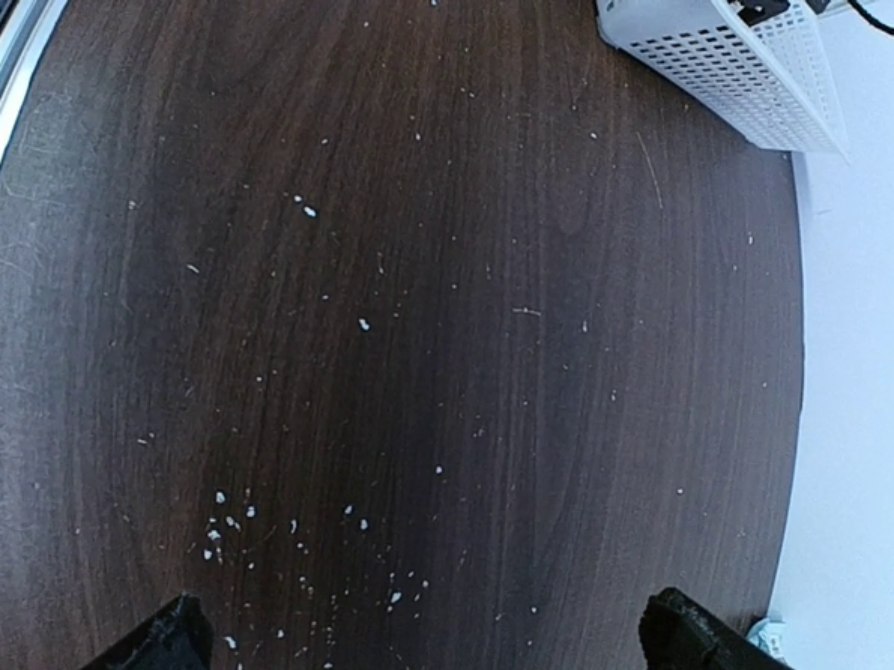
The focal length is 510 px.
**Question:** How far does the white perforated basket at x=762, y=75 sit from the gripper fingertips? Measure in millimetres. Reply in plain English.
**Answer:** Estimated at 390 mm.

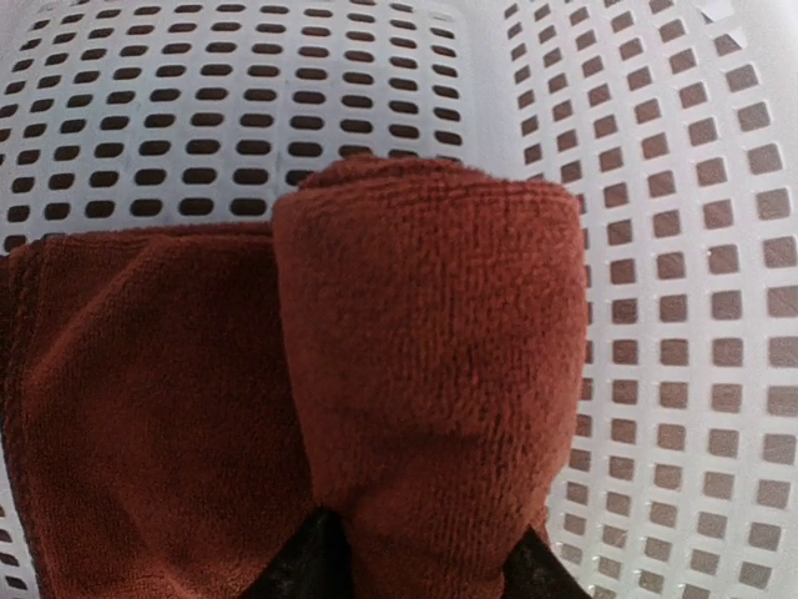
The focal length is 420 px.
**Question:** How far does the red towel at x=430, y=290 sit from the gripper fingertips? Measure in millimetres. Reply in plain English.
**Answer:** Estimated at 63 mm.

